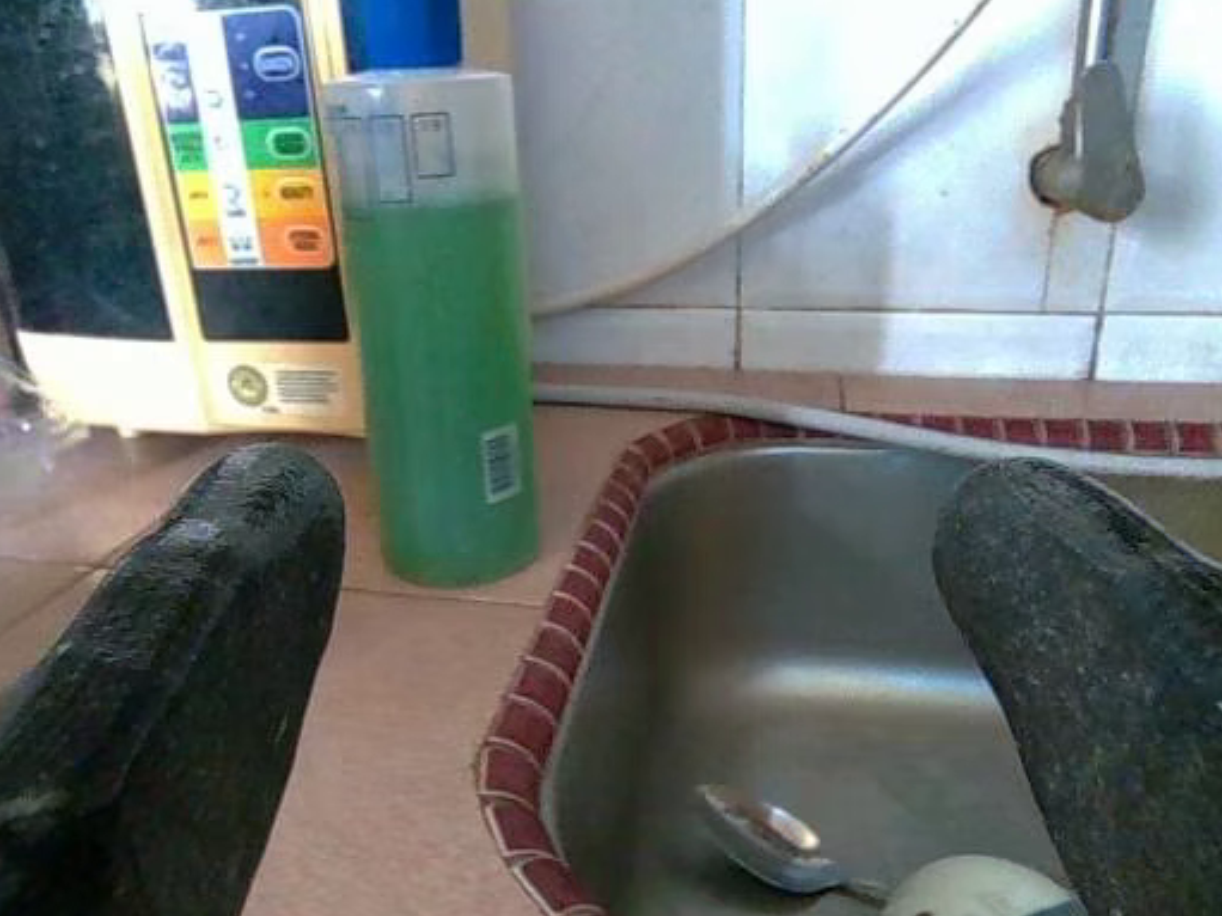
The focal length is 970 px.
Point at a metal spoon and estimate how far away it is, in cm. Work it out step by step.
Position in the image: (759, 833)
Opposite edges: (696, 793), (853, 898)
Size in pixels = √((853 − 696)² + (898 − 793)²) = 189 px
Actual size ≈ 7.5 cm
Depth = focal length × actual size ÷ size in pixels = 970 × 7.5 ÷ 189 = 38.5 cm
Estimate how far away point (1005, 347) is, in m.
0.517
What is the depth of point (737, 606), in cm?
48.0
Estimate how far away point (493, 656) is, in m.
0.300
